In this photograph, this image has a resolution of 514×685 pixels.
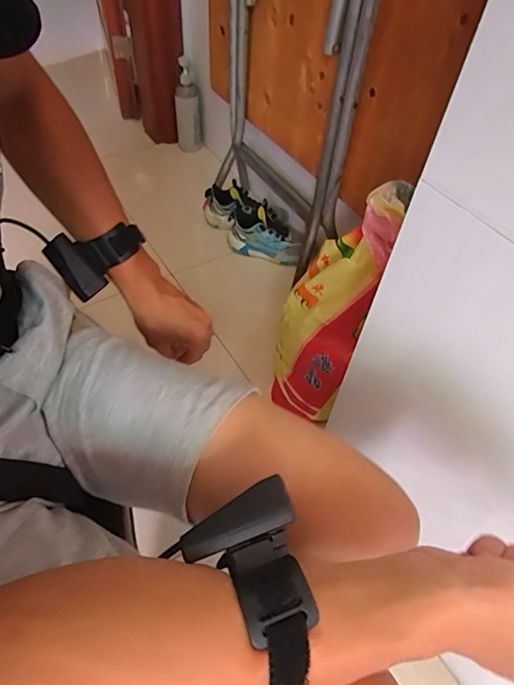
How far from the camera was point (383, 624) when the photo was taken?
220 mm

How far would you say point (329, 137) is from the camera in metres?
0.850

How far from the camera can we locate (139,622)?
214 mm

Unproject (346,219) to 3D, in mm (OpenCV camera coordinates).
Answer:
(182, -250, 915)

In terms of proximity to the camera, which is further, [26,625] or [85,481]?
[85,481]

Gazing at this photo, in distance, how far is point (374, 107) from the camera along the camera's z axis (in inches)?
29.80

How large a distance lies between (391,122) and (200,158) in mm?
1255

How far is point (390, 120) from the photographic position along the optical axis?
73.0cm

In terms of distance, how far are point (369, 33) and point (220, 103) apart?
2.316 ft

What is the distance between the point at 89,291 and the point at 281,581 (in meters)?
0.359

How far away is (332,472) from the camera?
337 millimetres

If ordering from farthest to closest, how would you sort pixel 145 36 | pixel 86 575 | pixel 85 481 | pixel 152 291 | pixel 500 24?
pixel 145 36 → pixel 152 291 → pixel 85 481 → pixel 500 24 → pixel 86 575

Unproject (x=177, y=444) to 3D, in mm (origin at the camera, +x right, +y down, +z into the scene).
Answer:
(-64, 82, 360)

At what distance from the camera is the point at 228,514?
268 millimetres

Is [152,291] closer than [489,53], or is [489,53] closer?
[489,53]

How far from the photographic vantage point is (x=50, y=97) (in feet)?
1.391

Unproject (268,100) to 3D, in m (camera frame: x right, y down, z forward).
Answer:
(0.025, -0.535, 0.997)

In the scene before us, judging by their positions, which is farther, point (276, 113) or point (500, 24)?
point (276, 113)

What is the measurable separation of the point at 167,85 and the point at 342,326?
1.067 m

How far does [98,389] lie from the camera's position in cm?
39.7

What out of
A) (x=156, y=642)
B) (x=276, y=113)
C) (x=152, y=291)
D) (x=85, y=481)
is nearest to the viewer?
(x=156, y=642)

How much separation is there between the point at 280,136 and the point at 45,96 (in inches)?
26.70

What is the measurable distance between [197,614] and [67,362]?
0.867ft
